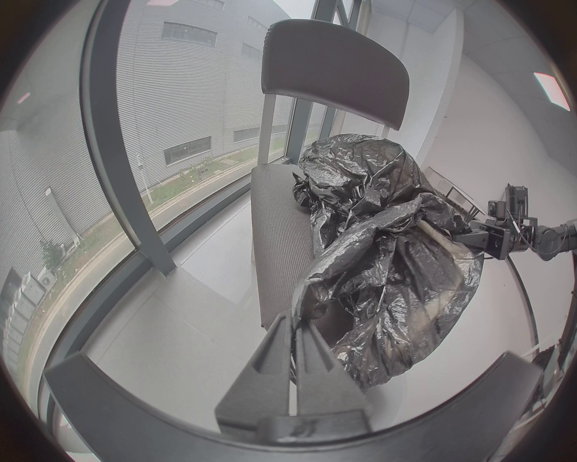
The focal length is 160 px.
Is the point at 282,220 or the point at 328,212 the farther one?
the point at 282,220

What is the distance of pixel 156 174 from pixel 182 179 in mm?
140

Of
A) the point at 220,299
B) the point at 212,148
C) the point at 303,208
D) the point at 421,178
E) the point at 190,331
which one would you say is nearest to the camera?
the point at 421,178

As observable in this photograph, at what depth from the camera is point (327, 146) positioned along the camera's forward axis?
192 mm

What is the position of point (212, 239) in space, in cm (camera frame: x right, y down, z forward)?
(-36.1, 3.3, 70.0)

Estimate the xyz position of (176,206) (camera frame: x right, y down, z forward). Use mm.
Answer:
(-518, -122, 623)

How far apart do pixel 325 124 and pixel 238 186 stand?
2174 millimetres

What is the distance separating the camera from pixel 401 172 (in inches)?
5.90

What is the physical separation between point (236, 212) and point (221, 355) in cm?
70.1

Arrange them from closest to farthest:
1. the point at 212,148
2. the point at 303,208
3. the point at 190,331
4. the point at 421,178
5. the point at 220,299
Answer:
the point at 421,178
the point at 303,208
the point at 190,331
the point at 220,299
the point at 212,148

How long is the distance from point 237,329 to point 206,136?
0.809m

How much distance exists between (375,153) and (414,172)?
54 mm

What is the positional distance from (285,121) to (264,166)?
4.056ft

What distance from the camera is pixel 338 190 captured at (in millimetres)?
158

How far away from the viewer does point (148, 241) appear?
39.2cm

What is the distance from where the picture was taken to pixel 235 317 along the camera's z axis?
0.485 metres

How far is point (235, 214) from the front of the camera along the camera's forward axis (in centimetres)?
85.8

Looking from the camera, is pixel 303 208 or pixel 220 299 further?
pixel 220 299

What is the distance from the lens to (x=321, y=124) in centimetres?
215.4

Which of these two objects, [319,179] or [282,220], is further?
[282,220]

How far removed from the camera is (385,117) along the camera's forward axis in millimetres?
303

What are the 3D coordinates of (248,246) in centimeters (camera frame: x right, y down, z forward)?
(-18.9, 6.6, 71.9)

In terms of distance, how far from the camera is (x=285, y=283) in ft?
0.465
